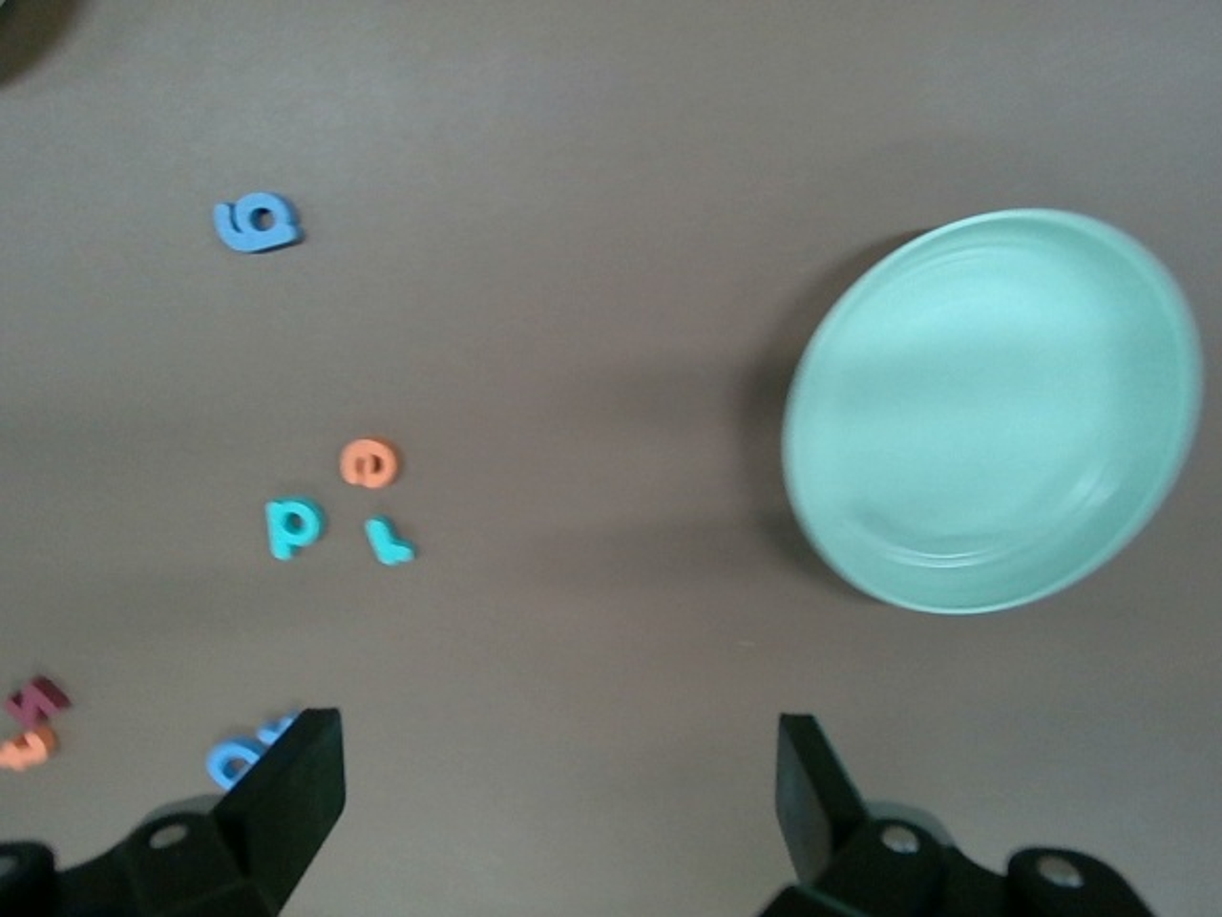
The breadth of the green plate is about 7.9 inches.
